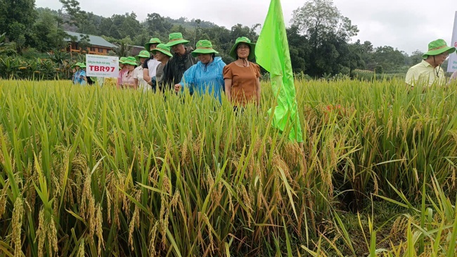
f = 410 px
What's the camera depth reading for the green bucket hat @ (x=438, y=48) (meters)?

The z-distance from the camera to the green bucket hat @ (x=438, y=48) is 3.79 meters.

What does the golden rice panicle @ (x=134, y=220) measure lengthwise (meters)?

The estimate for the length of the golden rice panicle @ (x=134, y=220) is 0.27 meters.

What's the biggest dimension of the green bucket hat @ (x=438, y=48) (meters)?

Measured end to end, the green bucket hat @ (x=438, y=48) is approximately 0.31 meters.

